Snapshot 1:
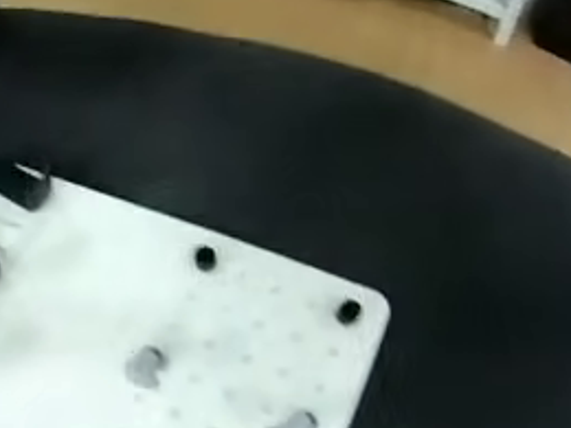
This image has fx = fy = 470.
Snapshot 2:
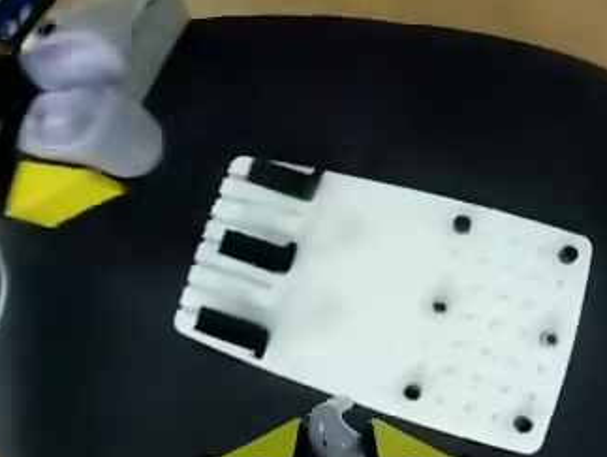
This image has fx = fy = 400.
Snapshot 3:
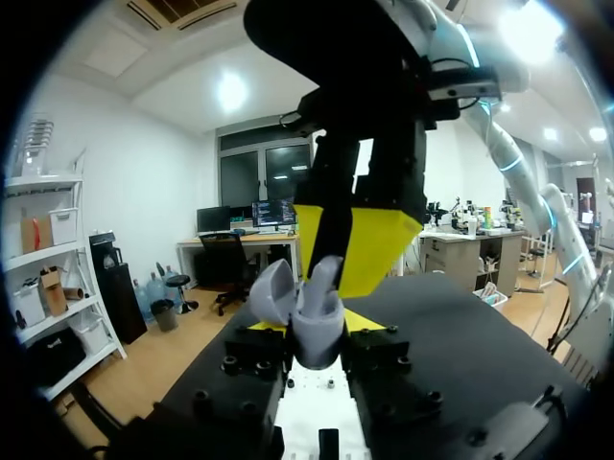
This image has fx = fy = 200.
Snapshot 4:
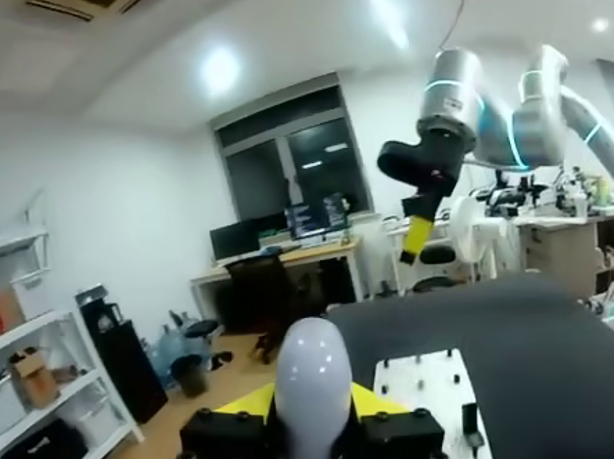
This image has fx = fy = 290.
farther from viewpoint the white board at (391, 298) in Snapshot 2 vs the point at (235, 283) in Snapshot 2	the point at (235, 283) in Snapshot 2
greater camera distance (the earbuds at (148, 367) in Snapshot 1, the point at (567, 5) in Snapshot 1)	the point at (567, 5) in Snapshot 1
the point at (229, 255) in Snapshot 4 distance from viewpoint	300 cm
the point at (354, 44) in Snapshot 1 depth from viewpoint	156 cm
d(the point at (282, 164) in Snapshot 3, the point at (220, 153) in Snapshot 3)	116 cm
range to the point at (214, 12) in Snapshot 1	164 cm
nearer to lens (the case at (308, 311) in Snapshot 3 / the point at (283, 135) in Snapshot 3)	the case at (308, 311) in Snapshot 3
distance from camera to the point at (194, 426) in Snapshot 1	20 cm
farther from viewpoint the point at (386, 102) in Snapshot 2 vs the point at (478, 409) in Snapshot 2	the point at (386, 102) in Snapshot 2
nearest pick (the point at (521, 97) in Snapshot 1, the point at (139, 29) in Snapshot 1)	the point at (139, 29) in Snapshot 1
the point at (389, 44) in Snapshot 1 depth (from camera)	158 cm
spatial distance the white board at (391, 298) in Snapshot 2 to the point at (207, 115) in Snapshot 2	25 cm
